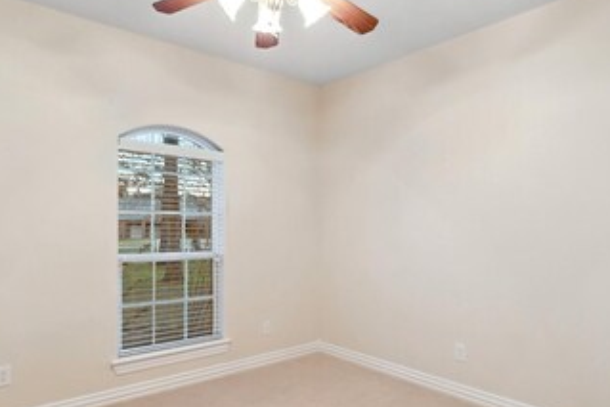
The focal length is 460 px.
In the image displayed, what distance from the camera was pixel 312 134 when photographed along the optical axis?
4.59 meters

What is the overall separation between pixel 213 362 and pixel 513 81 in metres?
3.07

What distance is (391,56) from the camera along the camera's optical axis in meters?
3.89

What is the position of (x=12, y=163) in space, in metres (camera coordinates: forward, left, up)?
(2.88, 1.83, 0.24)

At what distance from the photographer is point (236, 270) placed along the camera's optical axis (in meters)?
3.94

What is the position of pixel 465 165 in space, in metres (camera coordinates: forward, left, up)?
(3.40, -1.16, 0.27)

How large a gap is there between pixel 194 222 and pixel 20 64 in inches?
63.8

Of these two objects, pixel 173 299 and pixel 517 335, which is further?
pixel 173 299

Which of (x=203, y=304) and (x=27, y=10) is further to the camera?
(x=203, y=304)

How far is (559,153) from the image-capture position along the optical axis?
2898mm

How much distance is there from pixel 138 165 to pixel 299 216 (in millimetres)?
1581

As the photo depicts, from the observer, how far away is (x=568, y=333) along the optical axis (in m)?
2.80

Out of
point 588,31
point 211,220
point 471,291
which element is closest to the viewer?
point 588,31

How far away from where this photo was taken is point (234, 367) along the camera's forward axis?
151 inches

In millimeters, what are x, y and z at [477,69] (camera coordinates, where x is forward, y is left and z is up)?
(3364, -1220, 941)

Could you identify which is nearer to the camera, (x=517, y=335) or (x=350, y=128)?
(x=517, y=335)

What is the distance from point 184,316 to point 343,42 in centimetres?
250

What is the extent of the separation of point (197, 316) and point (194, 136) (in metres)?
1.49

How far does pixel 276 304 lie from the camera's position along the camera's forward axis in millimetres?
4195

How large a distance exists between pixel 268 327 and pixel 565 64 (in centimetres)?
301

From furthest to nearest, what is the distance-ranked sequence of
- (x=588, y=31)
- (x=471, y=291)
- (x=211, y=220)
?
(x=211, y=220) → (x=471, y=291) → (x=588, y=31)

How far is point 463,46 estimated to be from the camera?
3450 mm

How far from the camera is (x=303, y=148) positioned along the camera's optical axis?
450 cm
